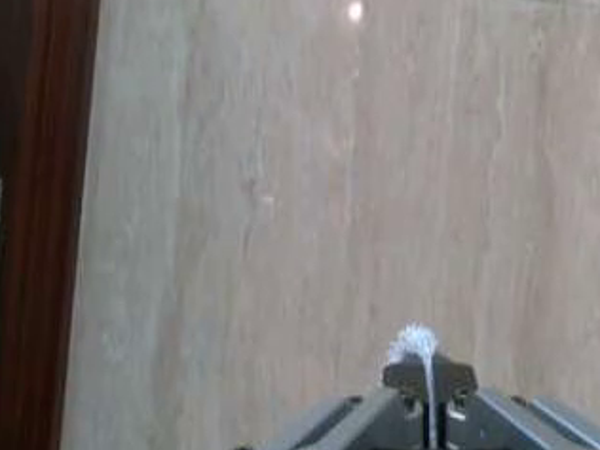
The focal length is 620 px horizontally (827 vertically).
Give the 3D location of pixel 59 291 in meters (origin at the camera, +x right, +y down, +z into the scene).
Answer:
(-0.207, 0.043, 0.573)

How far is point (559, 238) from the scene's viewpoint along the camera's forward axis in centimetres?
53.9

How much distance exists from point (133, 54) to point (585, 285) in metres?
0.450

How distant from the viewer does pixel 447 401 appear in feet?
0.582

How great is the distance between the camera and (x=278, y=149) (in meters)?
0.569

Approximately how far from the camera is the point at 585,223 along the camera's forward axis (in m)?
0.536

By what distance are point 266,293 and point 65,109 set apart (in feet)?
0.710

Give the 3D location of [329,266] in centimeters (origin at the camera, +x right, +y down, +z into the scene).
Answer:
(2.9, 2.9, 56.4)

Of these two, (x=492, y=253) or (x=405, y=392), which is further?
(x=492, y=253)

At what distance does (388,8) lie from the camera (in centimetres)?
55.7

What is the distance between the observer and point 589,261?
0.535 metres

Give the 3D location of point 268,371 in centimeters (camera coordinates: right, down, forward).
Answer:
(-2.6, 9.9, 57.0)

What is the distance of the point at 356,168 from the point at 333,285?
8.4 cm

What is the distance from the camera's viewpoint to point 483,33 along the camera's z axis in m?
0.547

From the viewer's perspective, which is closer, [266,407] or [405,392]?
[405,392]

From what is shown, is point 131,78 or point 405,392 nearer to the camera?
point 405,392

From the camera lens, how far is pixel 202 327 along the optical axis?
0.578m

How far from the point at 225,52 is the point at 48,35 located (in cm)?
15.5

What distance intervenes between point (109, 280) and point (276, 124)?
0.185 m

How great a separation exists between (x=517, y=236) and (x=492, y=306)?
2.13 inches

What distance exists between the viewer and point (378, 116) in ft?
1.832
